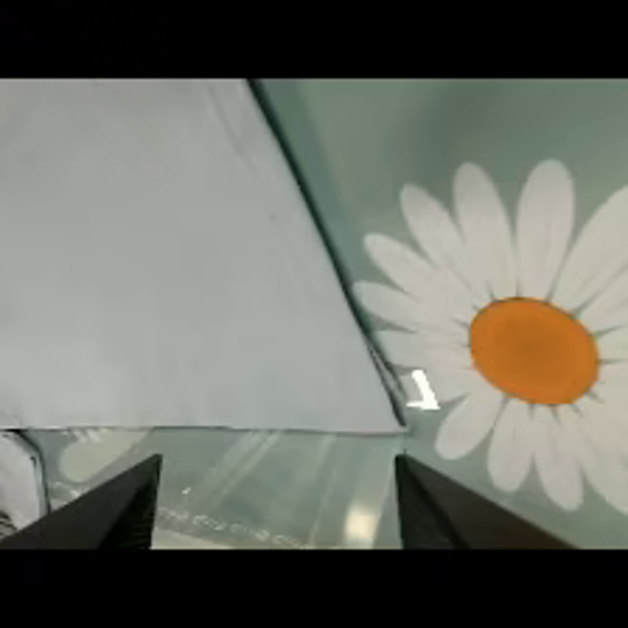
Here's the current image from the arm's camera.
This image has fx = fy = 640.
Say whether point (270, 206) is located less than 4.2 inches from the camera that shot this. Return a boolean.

false

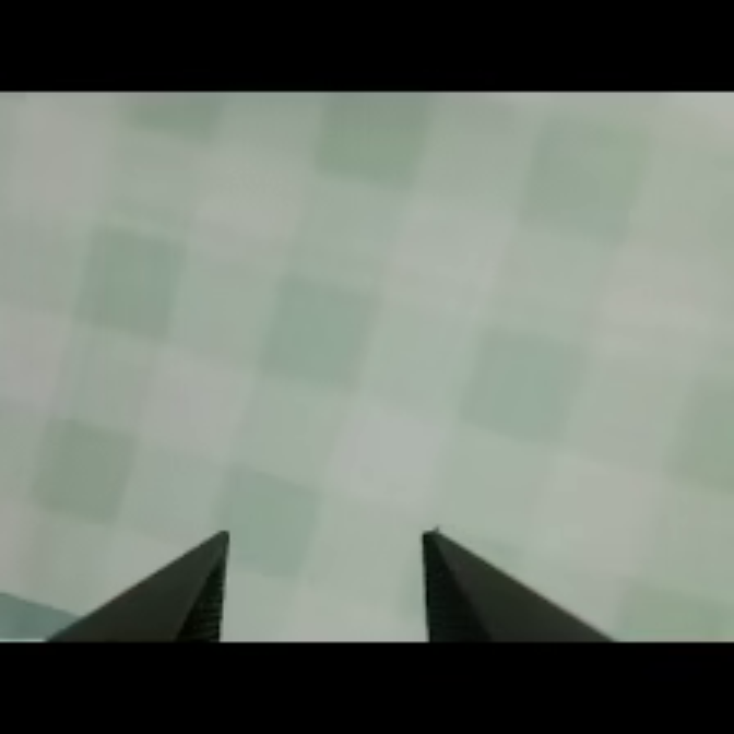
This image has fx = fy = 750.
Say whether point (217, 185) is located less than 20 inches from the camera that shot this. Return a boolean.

true

